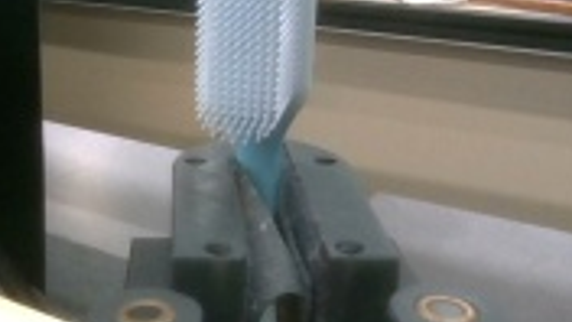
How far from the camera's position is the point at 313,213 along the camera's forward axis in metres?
0.09

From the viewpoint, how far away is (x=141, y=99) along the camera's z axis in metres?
1.70

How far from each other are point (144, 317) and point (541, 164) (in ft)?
4.60

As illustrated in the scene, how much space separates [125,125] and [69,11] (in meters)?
0.32

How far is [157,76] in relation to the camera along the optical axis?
1.66 metres

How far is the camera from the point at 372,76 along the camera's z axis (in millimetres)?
1453

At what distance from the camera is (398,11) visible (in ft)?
3.18

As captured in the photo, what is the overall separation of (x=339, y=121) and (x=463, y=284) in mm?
622

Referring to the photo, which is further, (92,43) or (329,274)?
(92,43)

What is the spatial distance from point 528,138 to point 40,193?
93.6cm

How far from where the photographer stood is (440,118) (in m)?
1.43

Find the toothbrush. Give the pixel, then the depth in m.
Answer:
(255, 21), 0.093 m

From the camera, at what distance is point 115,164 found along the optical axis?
2488mm

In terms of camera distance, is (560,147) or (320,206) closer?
(320,206)

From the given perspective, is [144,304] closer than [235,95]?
Yes

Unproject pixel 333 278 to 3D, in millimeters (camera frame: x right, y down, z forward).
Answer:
(5, 12, 77)

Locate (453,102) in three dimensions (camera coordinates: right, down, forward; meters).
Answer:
(0.313, -0.112, 1.408)

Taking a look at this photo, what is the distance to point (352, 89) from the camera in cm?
147.9
